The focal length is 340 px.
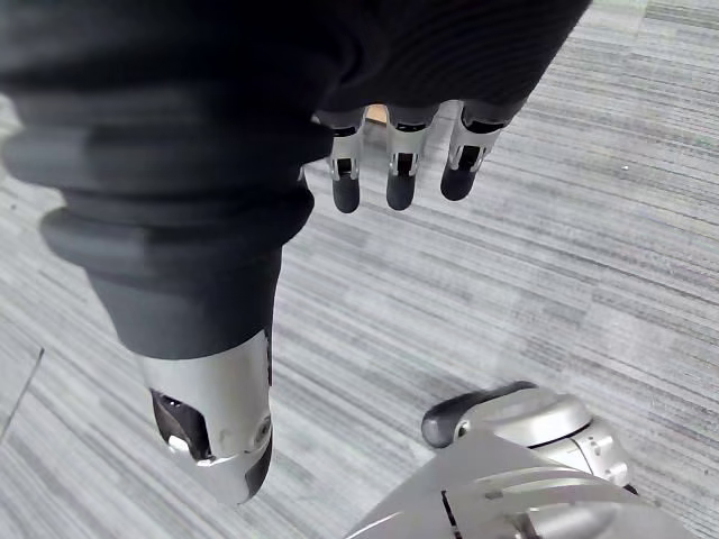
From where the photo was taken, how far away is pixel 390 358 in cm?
59.5

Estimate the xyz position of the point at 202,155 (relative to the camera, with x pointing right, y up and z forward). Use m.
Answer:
(-0.020, 0.017, 0.046)

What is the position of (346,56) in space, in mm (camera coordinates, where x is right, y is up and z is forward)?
(-1, 37, 55)

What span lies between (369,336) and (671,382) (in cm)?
44.7

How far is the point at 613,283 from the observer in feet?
1.719

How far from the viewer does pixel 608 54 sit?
590 mm

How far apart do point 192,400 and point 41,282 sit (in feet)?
4.257

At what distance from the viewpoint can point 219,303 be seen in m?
0.060

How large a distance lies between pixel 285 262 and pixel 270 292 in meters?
0.637

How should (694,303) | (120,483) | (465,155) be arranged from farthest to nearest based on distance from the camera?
(120,483), (694,303), (465,155)

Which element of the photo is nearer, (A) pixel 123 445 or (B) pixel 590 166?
(B) pixel 590 166

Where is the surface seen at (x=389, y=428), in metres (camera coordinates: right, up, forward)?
(0.065, -0.247, 0.575)

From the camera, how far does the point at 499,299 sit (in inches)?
22.10

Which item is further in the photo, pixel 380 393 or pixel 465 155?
pixel 380 393

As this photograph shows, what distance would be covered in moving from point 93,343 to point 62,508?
1.270 feet

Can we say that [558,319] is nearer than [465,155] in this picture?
No

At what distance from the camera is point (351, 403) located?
60.3cm

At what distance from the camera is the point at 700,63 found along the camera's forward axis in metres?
0.542

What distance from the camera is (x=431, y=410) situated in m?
0.544

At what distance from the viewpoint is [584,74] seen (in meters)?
0.595

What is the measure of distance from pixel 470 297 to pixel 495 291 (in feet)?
0.137

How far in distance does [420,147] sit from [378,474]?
555mm

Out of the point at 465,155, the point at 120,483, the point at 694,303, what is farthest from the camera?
the point at 120,483
